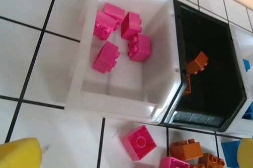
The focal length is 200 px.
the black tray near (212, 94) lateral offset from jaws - right 12.7cm
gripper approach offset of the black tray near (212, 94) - 21.9cm
